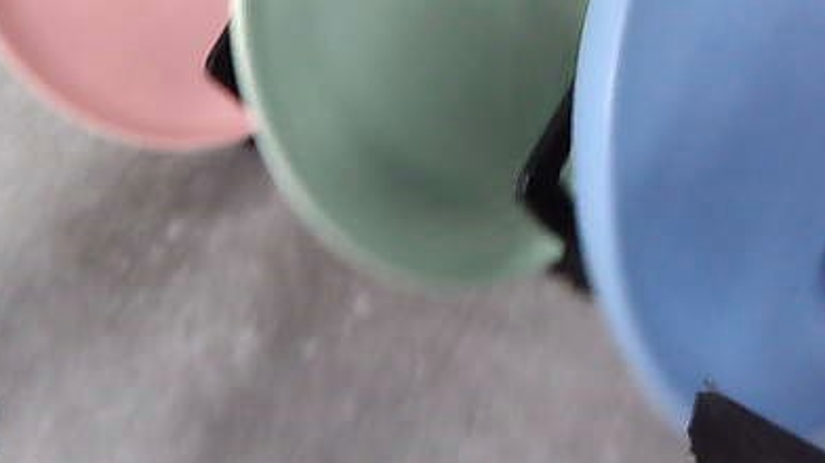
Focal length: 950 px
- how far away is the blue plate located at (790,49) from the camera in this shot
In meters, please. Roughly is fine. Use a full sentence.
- In camera coordinates, the blue plate located at (790,49) has a depth of 0.27 m.
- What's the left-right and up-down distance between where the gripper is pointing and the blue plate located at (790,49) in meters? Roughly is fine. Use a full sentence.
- Aligning the claw with the blue plate located at (790,49) in the gripper's frame takes 0.13 m to the right and 0.01 m up.
